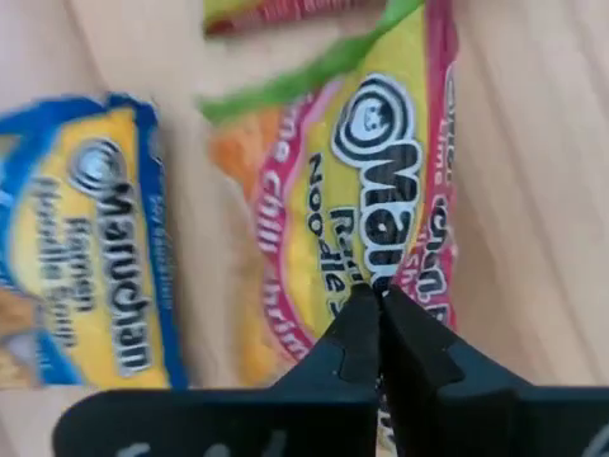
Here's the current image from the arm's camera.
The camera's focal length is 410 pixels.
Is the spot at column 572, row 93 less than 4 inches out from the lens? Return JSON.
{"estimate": false}
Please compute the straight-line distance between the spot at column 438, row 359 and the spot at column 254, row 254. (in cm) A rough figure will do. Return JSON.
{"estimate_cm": 13}
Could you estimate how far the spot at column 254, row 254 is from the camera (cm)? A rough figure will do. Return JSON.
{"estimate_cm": 19}
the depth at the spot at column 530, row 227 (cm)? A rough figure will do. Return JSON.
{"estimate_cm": 16}
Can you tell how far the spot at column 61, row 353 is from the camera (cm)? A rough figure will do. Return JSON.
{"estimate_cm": 17}
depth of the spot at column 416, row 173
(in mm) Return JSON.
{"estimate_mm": 105}
